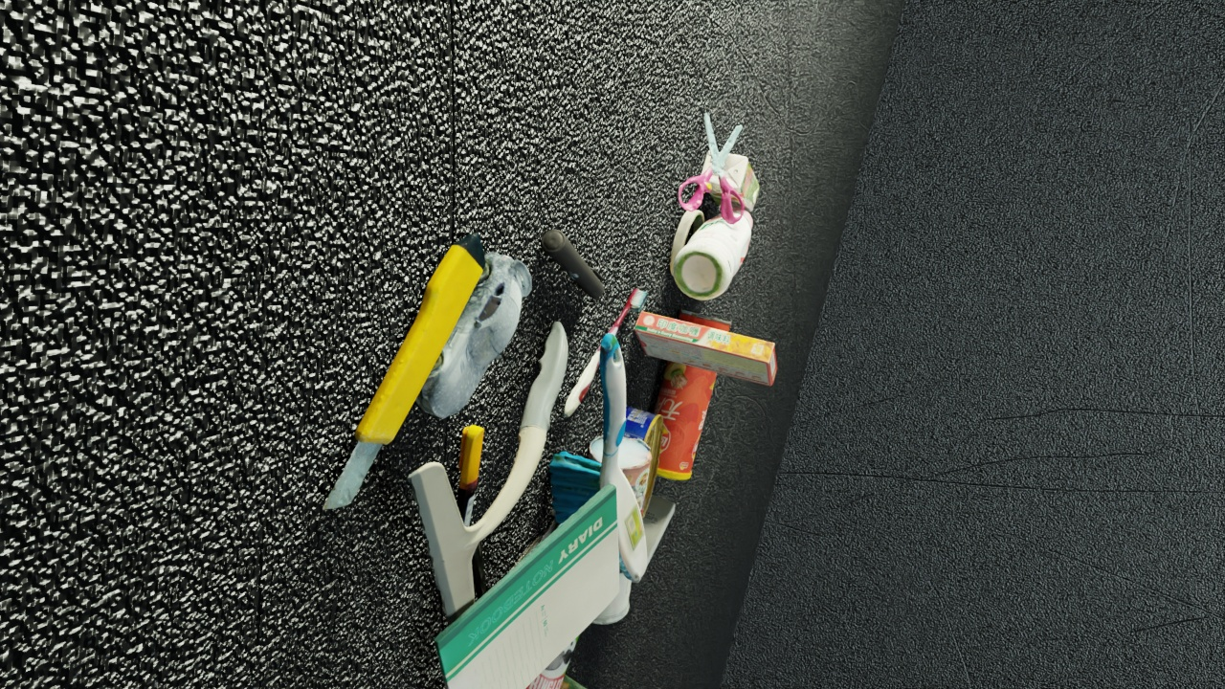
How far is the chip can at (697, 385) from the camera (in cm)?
115.3
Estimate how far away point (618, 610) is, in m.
0.95
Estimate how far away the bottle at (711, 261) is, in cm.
105.9
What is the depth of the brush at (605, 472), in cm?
82.6
